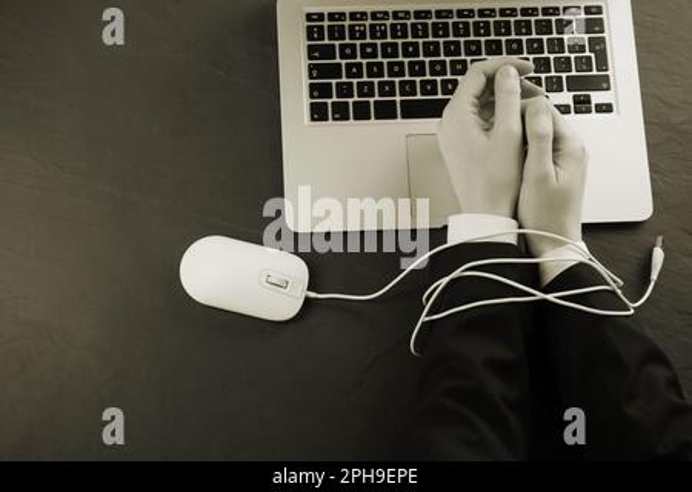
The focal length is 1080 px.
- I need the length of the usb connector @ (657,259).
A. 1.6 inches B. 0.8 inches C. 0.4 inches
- A.
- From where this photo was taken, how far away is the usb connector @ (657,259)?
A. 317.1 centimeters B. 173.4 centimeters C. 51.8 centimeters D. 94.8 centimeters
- D.
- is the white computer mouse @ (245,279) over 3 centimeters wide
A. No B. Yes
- B.
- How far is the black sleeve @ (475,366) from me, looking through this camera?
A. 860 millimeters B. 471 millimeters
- A.
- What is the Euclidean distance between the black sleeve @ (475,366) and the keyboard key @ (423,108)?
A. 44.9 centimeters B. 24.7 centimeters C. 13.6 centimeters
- B.
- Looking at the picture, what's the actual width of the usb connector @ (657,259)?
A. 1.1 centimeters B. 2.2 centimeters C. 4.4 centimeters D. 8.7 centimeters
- A.
